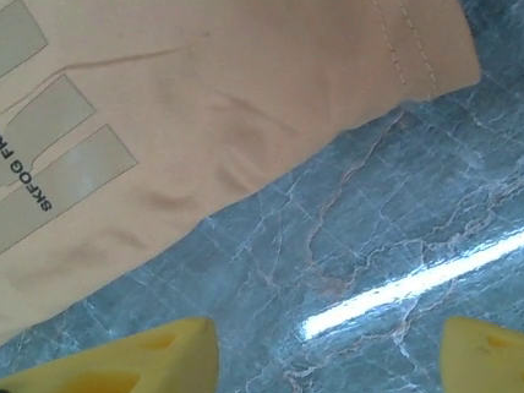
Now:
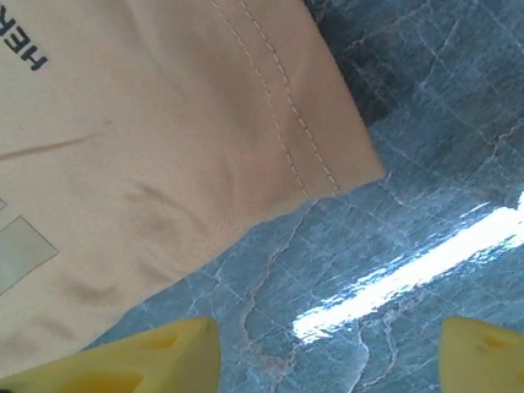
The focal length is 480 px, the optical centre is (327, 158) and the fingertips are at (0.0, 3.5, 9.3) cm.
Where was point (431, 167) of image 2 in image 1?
[513, 89]
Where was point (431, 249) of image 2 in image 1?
[503, 171]
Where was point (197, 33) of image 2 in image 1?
out of view
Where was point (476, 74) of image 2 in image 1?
out of view
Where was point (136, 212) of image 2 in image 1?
[222, 122]
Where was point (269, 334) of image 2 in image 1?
[333, 255]
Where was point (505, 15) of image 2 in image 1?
out of view
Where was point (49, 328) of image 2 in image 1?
[120, 238]
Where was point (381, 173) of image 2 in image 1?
[477, 76]
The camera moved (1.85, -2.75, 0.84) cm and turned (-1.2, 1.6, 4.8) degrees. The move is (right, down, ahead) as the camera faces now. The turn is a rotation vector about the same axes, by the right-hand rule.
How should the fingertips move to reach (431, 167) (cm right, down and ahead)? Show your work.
Match in image 1: (513, 89)
Lens distortion: small
With the camera's turn undone = (513, 89) rotated by (1.2, -1.6, -4.8) degrees = (492, 65)
Parallax in y = 65 - 167 = -102 px
Pixels from centre = 65 - 158 = -93 px
Depth = (focal length * move down - pixels from centre * move ahead) / parallax = (480 * (-2.75) - (-93) * 0.84) / (-102) = (-1320 - (-78.12)) / (-102) = -1241.88 / (-102) = 12.2 cm
Right of the camera = (x - centre x) * depth / focal length = (431 - 327) * 12.2 / 480 = 2.6 cm
Down from the camera = (y - centre y) * depth / focal length = (167 - 158) * 12.2 / 480 = 0.2 cm
From the fingertips = (right, down, depth) - fingertips = (2.6, 0.2, 12.2) - (0.0, 3.5, 9.3) = (2.6, -3.3, 2.9) cm
Would the fingertips close on that exact spot? no
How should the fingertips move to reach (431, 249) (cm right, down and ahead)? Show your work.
Match in image 1: (503, 171)
Lens distortion: small
With the camera's turn undone = (503, 171) rotated by (1.2, -1.6, -4.8) degrees = (488, 147)
Parallax in y = 147 - 249 = -102 px
Pixels from centre = 147 - 158 = -11 px
Depth = (focal length * move down - pixels from centre * move ahead) / parallax = (480 * (-2.75) - (-11) * 0.84) / (-102) = (-1320 - (-9.24)) / (-102) = -1310.76 / (-102) = 12.9 cm
Right of the camera = (x - centre x) * depth / focal length = (431 - 327) * 12.9 / 480 = 2.8 cm
Down from the camera = (y - centre y) * depth / focal length = (249 - 158) * 12.9 / 480 = 2.4 cm
From the fingertips = (right, down, depth) - fingertips = (2.8, 2.4, 12.9) - (0.0, 3.5, 9.3) = (2.8, -1.1, 3.6) cm
Would the fingertips close on that exact spot? no
